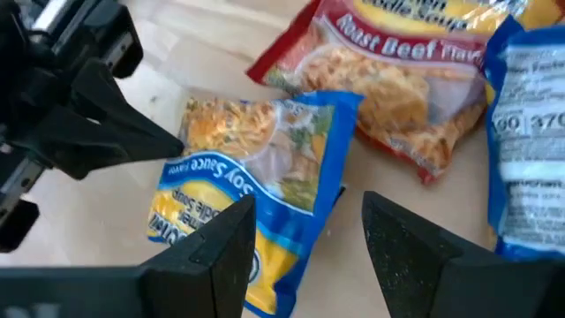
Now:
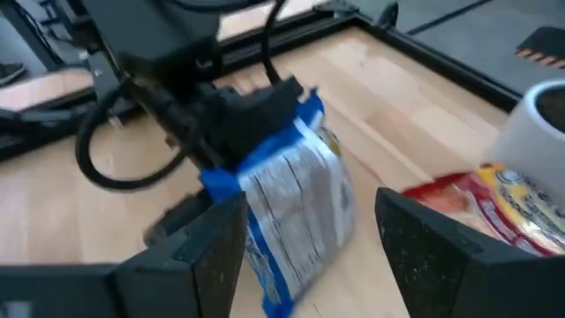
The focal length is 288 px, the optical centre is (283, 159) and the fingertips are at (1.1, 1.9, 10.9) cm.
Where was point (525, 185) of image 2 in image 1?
out of view
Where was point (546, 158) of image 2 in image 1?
out of view
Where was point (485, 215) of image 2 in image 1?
[345, 37]
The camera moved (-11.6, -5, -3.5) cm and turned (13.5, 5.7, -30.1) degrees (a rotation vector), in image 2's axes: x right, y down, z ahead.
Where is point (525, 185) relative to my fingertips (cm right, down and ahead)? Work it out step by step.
Same point in image 1: out of view, so can't triangulate
Depth by eye ≈ 23.5 cm
Right of the camera ≈ 20.1 cm
Down from the camera ≈ 2.2 cm
From the fingertips = (right, down, depth) - fingertips = (20.1, 2.2, 23.5) - (1.1, 1.9, 10.9) = (19.0, 0.3, 12.6) cm
Between the fingers? no
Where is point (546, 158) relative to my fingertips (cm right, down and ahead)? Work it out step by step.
Same point in image 1: out of view, so can't triangulate
Depth by eye ≈ 23.8 cm
Right of the camera ≈ 22.0 cm
Down from the camera ≈ -0.1 cm
From the fingertips = (right, down, depth) - fingertips = (22.0, -0.1, 23.8) - (1.1, 1.9, 10.9) = (20.9, -2.0, 12.9) cm
Between the fingers? no
